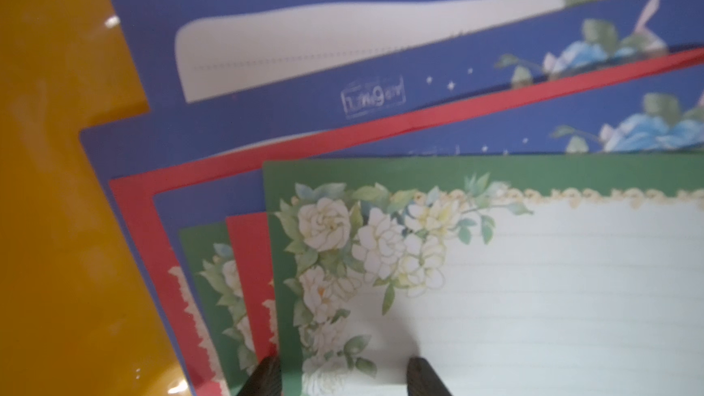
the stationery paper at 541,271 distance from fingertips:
2.8 in
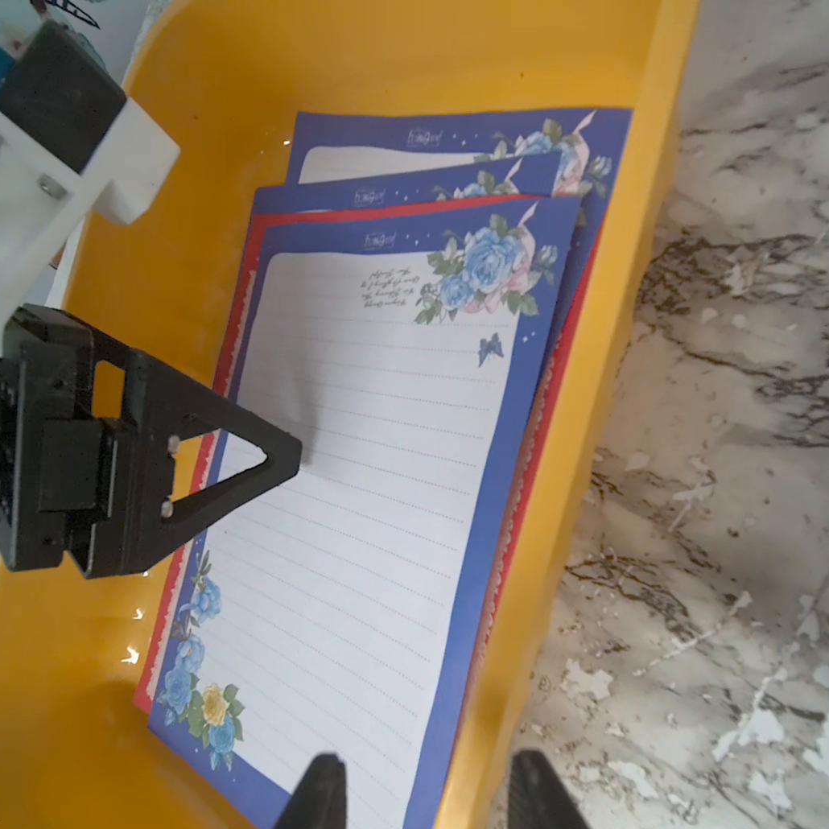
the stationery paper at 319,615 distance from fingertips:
5.3 in
